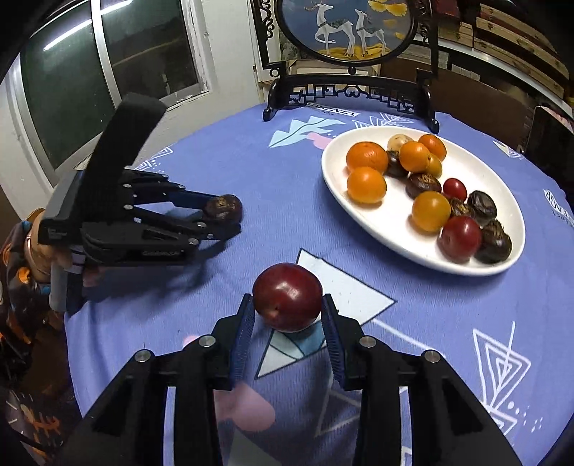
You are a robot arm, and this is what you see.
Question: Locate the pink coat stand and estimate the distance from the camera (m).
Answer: The camera can't see the pink coat stand from here.

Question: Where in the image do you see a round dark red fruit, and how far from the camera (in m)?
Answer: (287, 287), 0.113 m

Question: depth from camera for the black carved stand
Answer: The camera is 0.408 m from the black carved stand.

